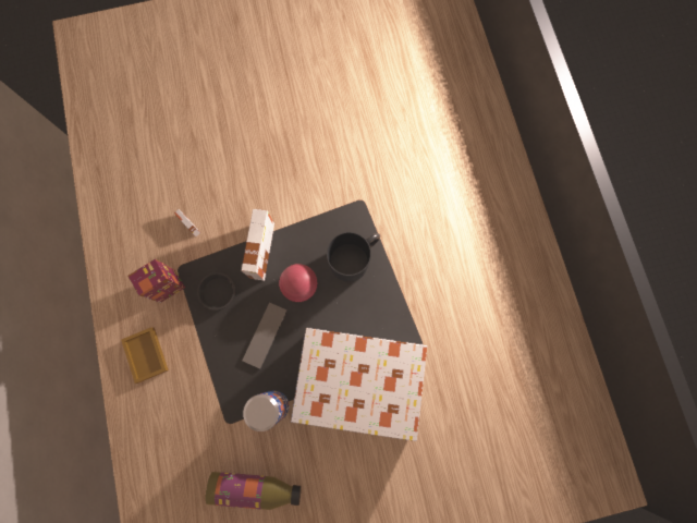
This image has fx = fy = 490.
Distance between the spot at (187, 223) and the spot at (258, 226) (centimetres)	15.0 cm
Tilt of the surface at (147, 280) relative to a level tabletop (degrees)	1 deg
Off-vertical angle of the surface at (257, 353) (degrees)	90 deg
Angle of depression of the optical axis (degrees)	78 deg
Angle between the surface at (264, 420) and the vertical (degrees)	90 deg
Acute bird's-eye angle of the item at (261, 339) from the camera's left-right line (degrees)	67 deg
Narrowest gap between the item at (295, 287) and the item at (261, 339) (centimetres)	2.3 cm
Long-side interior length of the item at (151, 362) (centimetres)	7.1 cm
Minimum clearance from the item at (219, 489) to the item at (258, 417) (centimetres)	8.3 cm
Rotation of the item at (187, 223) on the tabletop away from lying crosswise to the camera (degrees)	47 deg
